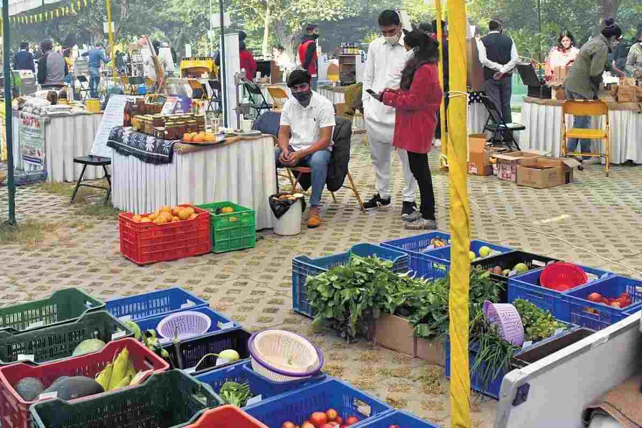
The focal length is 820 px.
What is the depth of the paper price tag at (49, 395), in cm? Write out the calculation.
Edge pixels: (38, 396), (57, 393)
Physical span ≈ 6.9 cm
Span in the image = √((57 − 38)² + (396 − 393)²) = 19 px
Depth = focal length × physical span / span in the image = 820 × 6.9 / 19 = 297.8 cm
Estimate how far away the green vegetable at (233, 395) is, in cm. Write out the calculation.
Edge pixels: (218, 393), (252, 393)
Physical span ≈ 14.1 cm
Span in the image = 252 − 218 = 34 px
Depth = focal length × physical span / span in the image = 820 × 14.1 / 34 = 340.1 cm
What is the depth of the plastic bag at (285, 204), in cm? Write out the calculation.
Edge pixels: (269, 205), (306, 205)
Physical span ≈ 31.1 cm
Span in the image = 306 − 269 = 37 px
Depth = focal length × physical span / span in the image = 820 × 31.1 / 37 = 689.2 cm
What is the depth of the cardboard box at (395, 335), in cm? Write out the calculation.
Edge pixels: (374, 338), (415, 338)
Physical span ≈ 22.7 cm
Span in the image = 415 − 374 = 41 px
Depth = focal length × physical span / span in the image = 820 × 22.7 / 41 = 454.0 cm
